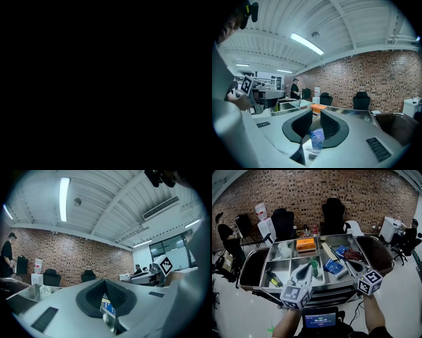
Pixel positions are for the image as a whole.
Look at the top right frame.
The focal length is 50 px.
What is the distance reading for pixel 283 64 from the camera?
4481 millimetres

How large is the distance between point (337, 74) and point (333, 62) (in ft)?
2.866

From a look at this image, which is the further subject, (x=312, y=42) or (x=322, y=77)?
(x=322, y=77)

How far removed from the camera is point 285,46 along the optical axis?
2.233 m

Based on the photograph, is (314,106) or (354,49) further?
(354,49)

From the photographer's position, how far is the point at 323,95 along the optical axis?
7.125ft

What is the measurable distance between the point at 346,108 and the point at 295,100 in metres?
2.440

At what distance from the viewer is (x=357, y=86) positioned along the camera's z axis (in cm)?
180.2

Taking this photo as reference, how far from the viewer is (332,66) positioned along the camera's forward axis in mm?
2789

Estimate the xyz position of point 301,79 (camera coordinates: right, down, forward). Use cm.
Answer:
(-149.4, -49.1, 538.0)

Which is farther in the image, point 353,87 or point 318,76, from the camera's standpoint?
point 318,76

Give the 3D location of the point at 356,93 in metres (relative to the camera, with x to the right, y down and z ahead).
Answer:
(1.863, 0.405, 1.799)

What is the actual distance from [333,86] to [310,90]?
198.2 centimetres

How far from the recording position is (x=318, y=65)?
360.2cm

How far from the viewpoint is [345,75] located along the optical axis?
7.245 ft

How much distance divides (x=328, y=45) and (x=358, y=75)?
213.7 centimetres

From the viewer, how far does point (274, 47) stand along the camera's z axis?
207.2 cm
